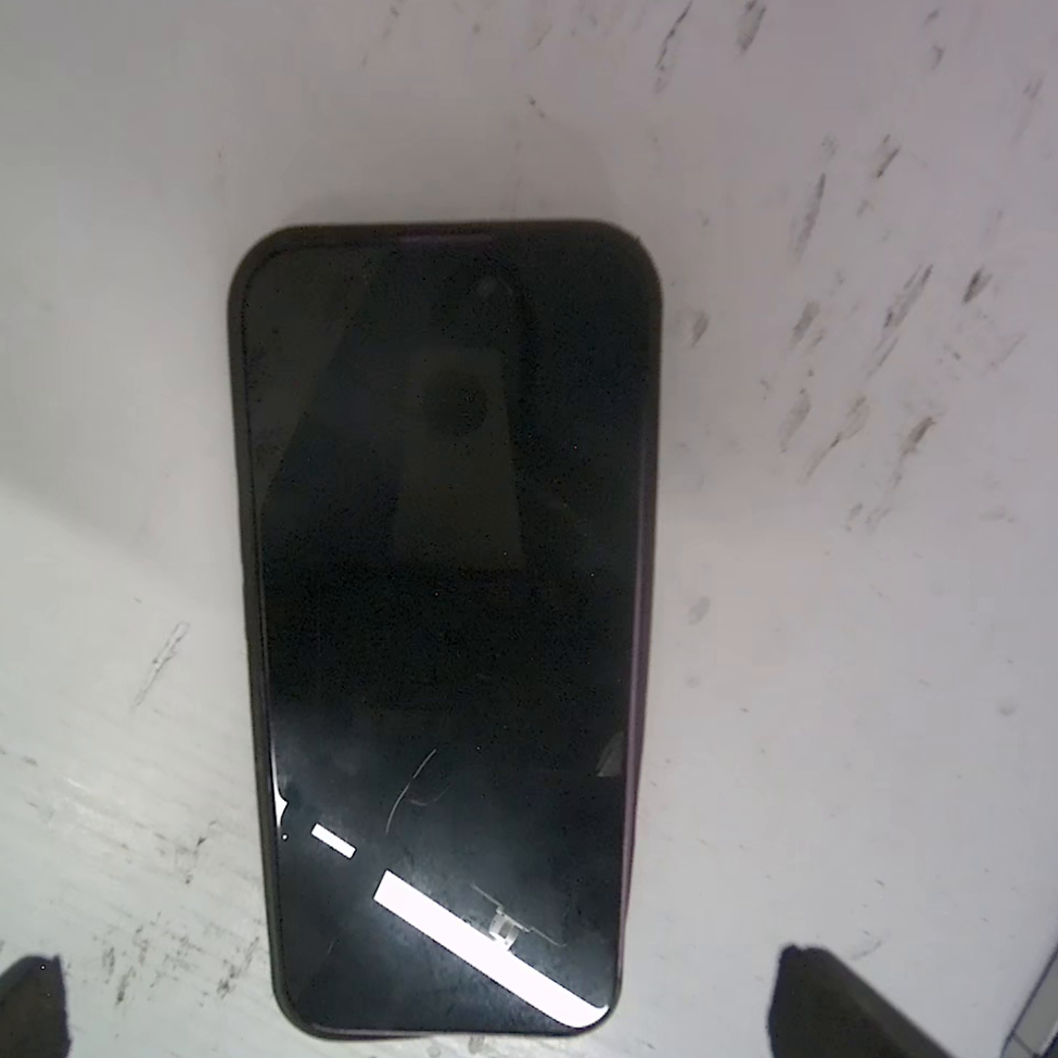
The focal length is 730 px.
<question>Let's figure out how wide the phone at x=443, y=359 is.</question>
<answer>roughly 7.6 cm</answer>
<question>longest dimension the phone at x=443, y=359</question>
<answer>Best guess, 15.0 cm.</answer>
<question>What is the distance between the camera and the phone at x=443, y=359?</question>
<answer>Roughly 12.8 cm from the viewpoint.</answer>
